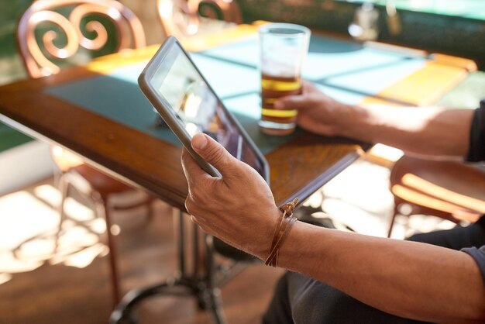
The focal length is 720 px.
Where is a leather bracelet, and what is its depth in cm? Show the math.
Location: (281, 232)
Endpoints: (269, 265), (294, 198)
Apparent span = √((294 − 269)² + (265 − 198)²) = 72 px
True span ≈ 7.5 cm
Depth = focal length × true span ÷ apparent span = 720 × 7.5 ÷ 72 = 75.0 cm
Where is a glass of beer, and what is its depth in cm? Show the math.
Location: (280, 73)
Endpoints: (275, 134), (285, 23)
Apparent span = √((285 − 275)² + (134 − 23)²) = 111 px
True span ≈ 14.1 cm
Depth = focal length × true span ÷ apparent span = 720 × 14.1 ÷ 111 = 91.5 cm
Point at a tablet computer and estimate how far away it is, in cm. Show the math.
Location: (195, 106)
Endpoints: (150, 60), (266, 180)
Apparent span = √((266 − 150)² + (180 − 60)²) = 167 px
True span ≈ 18.4 cm
Depth = focal length × true span ÷ apparent span = 720 × 18.4 ÷ 167 = 79.3 cm
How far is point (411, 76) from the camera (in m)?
1.17
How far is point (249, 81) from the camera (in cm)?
111.0
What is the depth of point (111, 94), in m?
1.04
